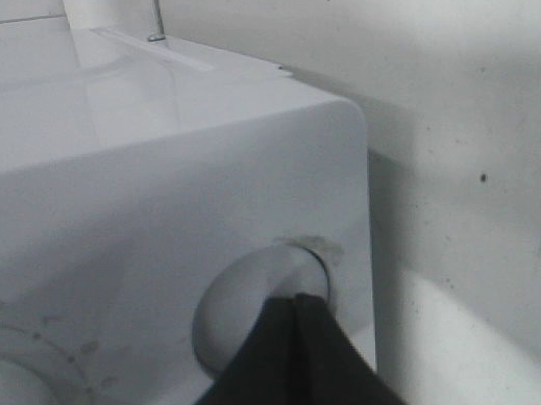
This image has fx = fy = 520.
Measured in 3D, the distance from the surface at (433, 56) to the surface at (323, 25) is 4.9 centimeters.
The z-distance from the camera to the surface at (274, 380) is 8.2 centimeters.
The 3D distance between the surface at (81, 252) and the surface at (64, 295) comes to 0.9 centimeters.
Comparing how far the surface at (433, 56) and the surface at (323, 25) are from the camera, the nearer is the surface at (433, 56).
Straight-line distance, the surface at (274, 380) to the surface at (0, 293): 5.1 centimeters.
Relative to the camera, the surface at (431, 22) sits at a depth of 11.3 centimeters.
